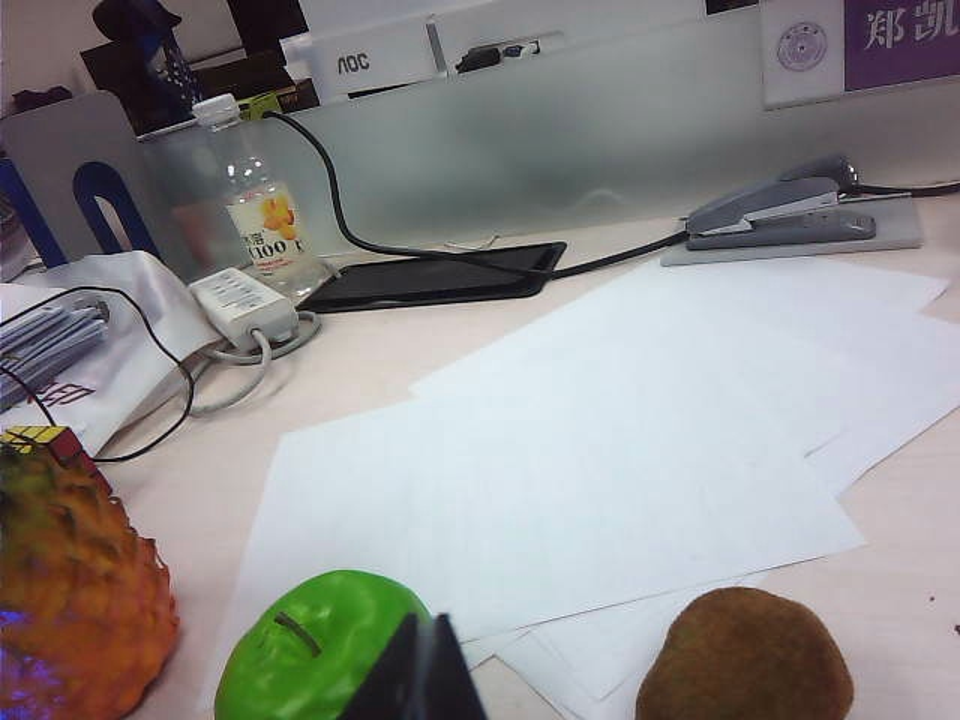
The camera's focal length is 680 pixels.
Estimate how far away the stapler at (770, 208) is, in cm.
52.9
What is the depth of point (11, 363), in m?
0.578
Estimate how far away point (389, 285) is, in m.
0.674
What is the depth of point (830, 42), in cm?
53.2
